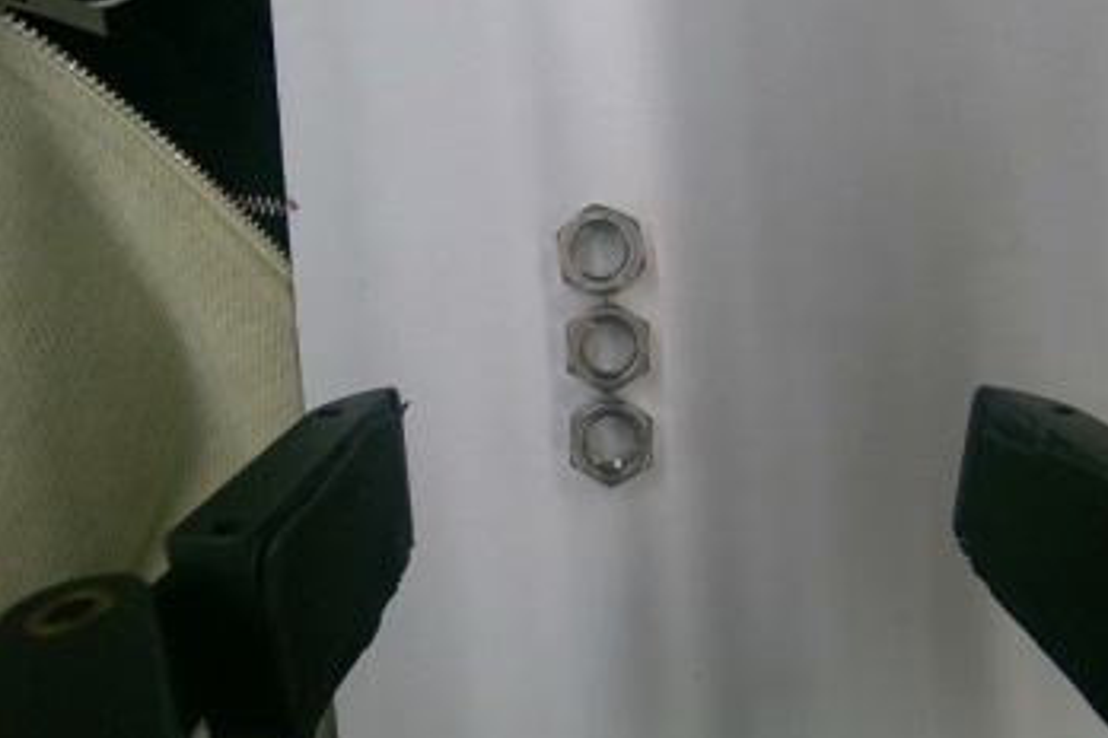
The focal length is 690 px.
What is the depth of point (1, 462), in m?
0.173
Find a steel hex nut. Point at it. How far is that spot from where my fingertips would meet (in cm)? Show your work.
Where the fingertips would meet: pixel (674, 418), depth ≈ 11.2 cm
Steel hex nut: pixel (609, 322), depth ≈ 18.1 cm
Ahead = object depth - fingertip depth = 18.1 - 11.2 = 6.9 cm
Right of the fingertips ≈ -1.1 cm
Down from the fingertips ≈ -2.1 cm
Total distance = √(ahead² + right² + down²) = √(6.9² + (-1.1)² + (-2.1)²) = 7.3 cm
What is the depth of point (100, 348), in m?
0.191
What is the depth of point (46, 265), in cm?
17.9
